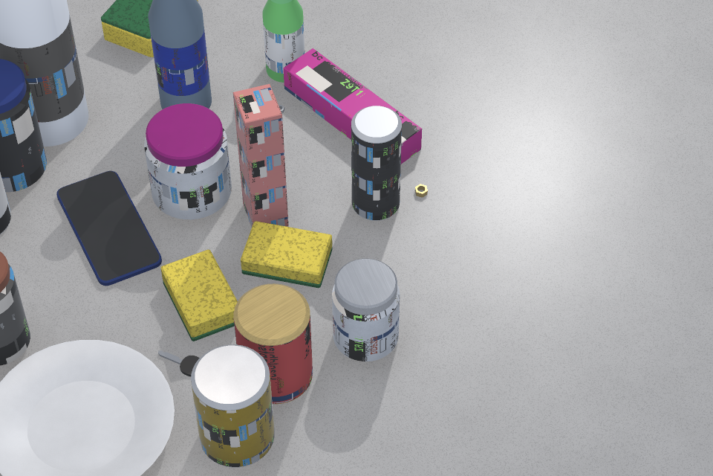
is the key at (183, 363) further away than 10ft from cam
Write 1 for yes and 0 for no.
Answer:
0
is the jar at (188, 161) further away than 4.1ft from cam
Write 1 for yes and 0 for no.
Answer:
1
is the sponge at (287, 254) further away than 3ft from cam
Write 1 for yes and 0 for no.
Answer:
1
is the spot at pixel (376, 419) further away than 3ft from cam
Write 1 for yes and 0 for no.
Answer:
1
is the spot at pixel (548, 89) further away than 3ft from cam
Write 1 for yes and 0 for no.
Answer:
1
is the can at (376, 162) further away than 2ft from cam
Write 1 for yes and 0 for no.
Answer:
1
